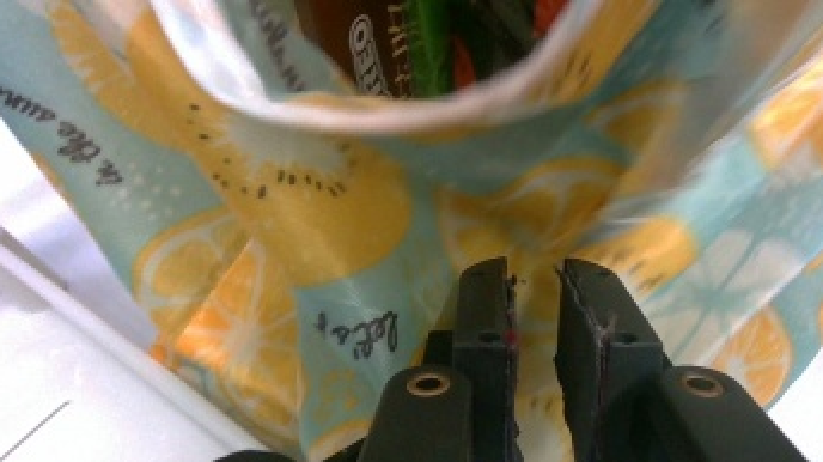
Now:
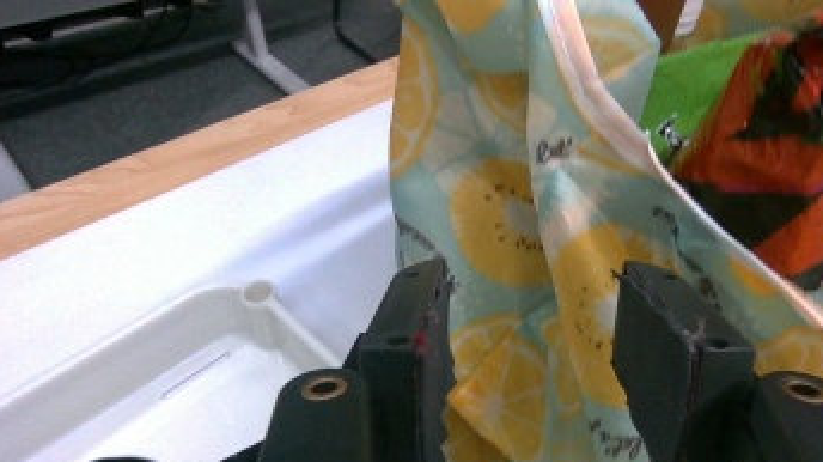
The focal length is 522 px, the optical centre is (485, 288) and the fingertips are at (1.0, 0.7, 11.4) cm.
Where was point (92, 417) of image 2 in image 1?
out of view
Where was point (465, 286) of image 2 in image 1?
[144, 169]
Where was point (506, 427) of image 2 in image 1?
[269, 364]
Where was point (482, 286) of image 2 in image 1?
[172, 166]
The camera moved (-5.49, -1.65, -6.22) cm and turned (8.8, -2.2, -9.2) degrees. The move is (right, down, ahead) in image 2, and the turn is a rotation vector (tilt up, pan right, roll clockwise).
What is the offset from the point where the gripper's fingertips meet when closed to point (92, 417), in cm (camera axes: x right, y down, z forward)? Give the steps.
Match in image 1: out of view, so can't triangulate
Depth ≈ 23.2 cm
Right of the camera ≈ -17.7 cm
Down from the camera ≈ 5.8 cm
Offset = (right, down, depth) − fingertips = (-17.7, 5.8, 23.2) − (1.0, 0.7, 11.4) = (-18.7, 5.1, 11.8) cm
Between the fingers? no
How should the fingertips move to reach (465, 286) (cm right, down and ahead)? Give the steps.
Match in image 1: (144, 169)
Lens distortion: small
Without the rotation = (144, 169) rotated by (-8.8, 2.2, 9.2) degrees = (197, 204)
Parallax in x = 197 − 465 = -268 px
Pixels from centre = 197 − 485 = -288 px
Depth = (focal length × move right − pixels from centre × move ahead) / parallax = (522 × (-5.49) − (-288) × (-6.22)) / (-268) = (-2865.78 − 1791.36) / (-268) = -4657.14 / (-268) = 17.4 cm
Right of the camera = (x − centre x) × depth / focal length = (465 − 485) × 17.4 / 522 = -0.7 cm
Down from the camera = (y − centre y) × depth / focal length = (286 − 288) × 17.4 / 522 = -0.1 cm
Offset = (right, down, depth) − fingertips = (-0.7, -0.1, 17.4) − (1.0, 0.7, 11.4) = (-1.7, -0.8, 6.0) cm
Between the fingers? no
